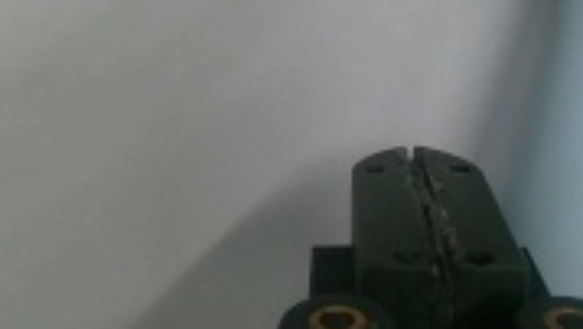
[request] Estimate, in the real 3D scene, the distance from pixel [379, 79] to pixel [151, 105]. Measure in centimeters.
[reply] 4
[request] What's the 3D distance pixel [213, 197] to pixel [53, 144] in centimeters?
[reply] 3
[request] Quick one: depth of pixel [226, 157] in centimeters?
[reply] 13
